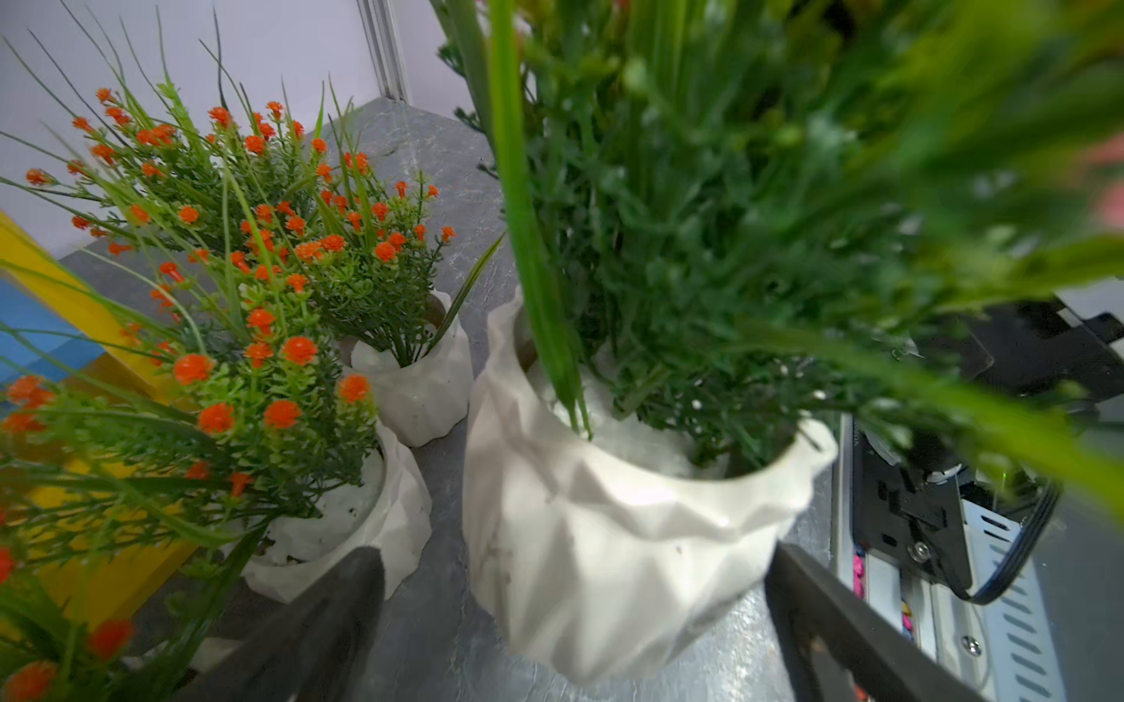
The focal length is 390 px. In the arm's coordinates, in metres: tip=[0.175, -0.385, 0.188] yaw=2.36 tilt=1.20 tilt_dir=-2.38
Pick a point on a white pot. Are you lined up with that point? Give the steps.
White pot: at (388, 525)
Where the gripper would land, going straight down: (547, 655)
Gap right in the picture ≈ -0.085 m
Gap up in the picture ≈ 0.045 m
Picture right, in the arm's axes = (cos(yaw), sin(yaw)) = (cos(2.36), sin(2.36)) = (-0.710, 0.704)
Picture up, in the arm's axes = (-sin(yaw), cos(yaw)) = (-0.704, -0.710)
Move = gap right · picture right + gap up · picture up = -0.085 · (-0.710, 0.704) + 0.045 · (-0.704, -0.710) = (0.029, -0.092) m
New position = tip + move = (0.175, -0.385) + (0.029, -0.092) = (0.204, -0.477) m
Distance to move = √(0.029² + (-0.092)²) = 0.096 m
Lined up (within 0.02 m)? 0.096 ≥ 0.02, so no
